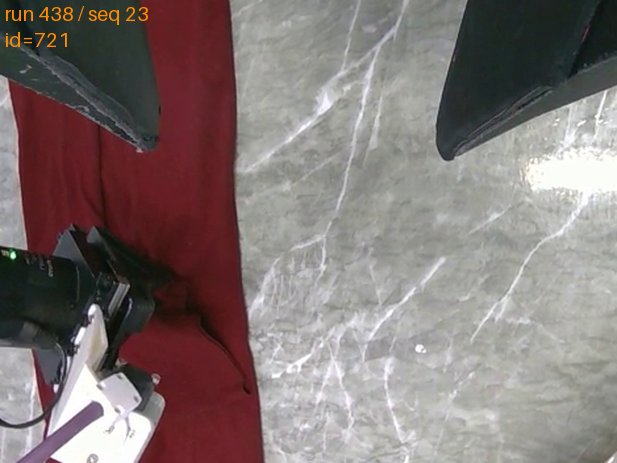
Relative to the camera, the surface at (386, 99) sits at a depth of 0.33 m.
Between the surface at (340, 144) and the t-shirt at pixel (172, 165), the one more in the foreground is the surface at (340, 144).
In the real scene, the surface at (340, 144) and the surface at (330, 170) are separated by 0.02 m, point to point.
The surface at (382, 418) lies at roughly 0.38 m from the camera.
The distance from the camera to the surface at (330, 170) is 0.36 m.
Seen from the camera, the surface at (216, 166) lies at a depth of 0.39 m.
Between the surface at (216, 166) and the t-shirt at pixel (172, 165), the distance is 0.04 m.
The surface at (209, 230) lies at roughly 0.40 m from the camera.
